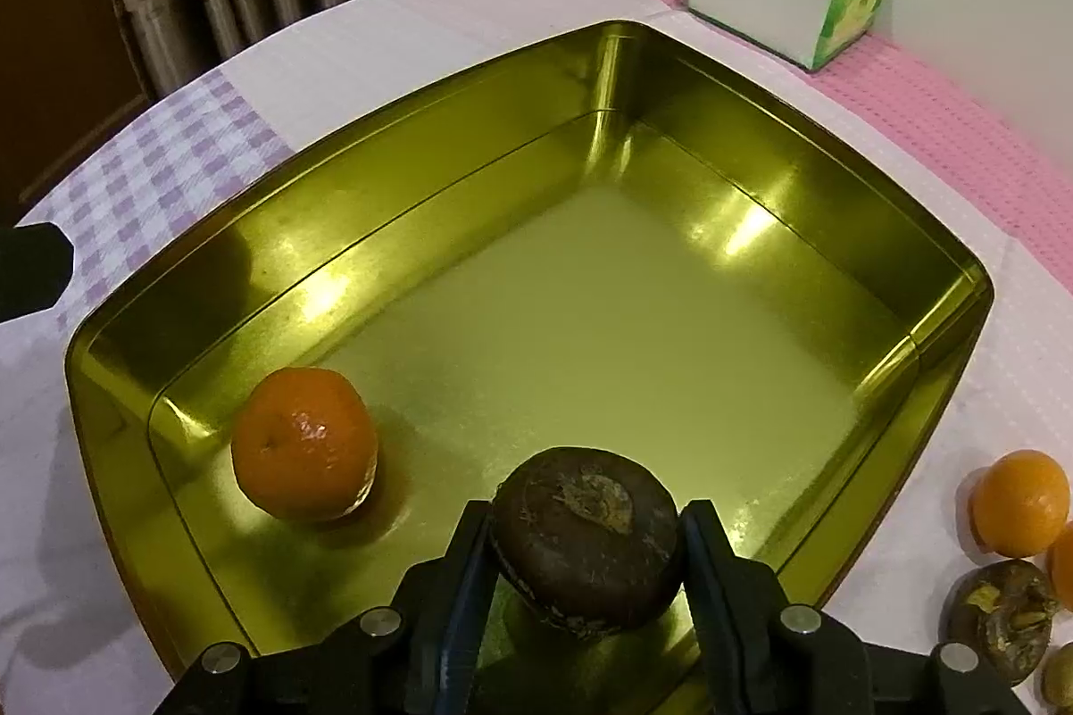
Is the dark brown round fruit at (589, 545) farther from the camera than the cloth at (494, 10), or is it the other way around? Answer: The cloth.
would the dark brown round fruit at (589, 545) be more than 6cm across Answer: No.
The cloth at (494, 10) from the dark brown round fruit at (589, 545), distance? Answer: 12.4in.
